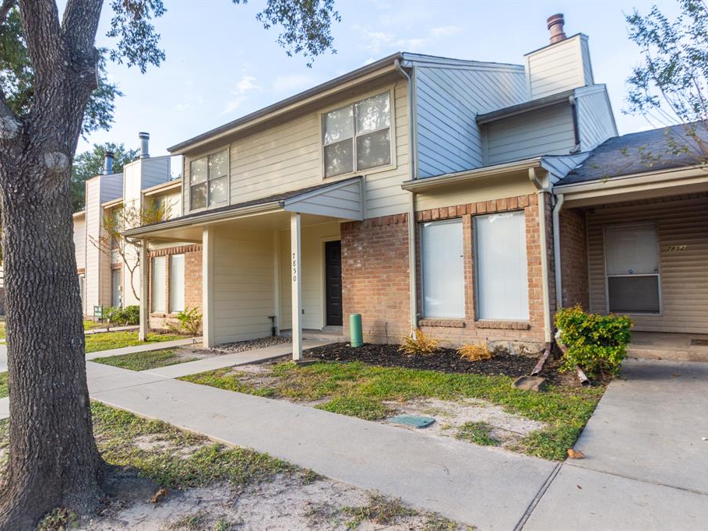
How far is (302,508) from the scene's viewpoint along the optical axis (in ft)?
9.00

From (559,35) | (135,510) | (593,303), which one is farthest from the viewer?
(559,35)

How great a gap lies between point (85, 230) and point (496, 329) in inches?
797

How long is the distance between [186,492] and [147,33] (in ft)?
24.7

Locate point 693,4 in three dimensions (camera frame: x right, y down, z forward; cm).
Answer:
(454, -350, 608)

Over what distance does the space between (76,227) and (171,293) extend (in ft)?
40.3

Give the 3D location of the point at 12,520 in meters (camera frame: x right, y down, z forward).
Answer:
(-2.02, 1.51, 2.55)

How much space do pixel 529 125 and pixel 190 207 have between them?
30.1ft

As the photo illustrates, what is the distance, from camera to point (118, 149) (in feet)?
131

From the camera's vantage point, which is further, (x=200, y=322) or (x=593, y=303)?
(x=200, y=322)

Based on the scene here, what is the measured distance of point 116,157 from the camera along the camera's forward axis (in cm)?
3865

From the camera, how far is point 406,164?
8.40 meters

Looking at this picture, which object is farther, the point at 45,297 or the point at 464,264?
the point at 464,264

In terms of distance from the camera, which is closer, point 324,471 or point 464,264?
point 324,471

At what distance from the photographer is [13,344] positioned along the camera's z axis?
2.80 meters

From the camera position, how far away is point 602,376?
5.84 meters

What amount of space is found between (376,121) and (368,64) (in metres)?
1.07

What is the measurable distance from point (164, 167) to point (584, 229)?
50.2 feet

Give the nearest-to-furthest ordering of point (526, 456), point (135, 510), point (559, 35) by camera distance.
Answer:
point (135, 510)
point (526, 456)
point (559, 35)

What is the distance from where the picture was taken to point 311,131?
9894mm

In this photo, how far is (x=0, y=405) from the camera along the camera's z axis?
17.5 feet

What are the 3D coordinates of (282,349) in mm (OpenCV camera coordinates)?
(-1481, 1740, 9047)

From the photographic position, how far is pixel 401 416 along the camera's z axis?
457 centimetres
